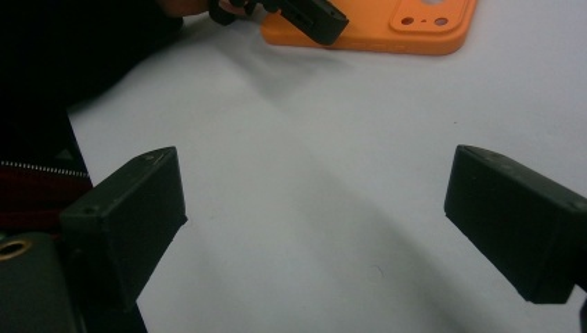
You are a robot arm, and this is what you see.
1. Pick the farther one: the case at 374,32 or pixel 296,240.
The case at 374,32
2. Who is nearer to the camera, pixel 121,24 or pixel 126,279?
Pixel 126,279
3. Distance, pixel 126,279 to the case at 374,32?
Around 0.197 m
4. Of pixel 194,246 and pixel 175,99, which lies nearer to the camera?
Pixel 194,246
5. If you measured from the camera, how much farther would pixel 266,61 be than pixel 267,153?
Around 0.051 m
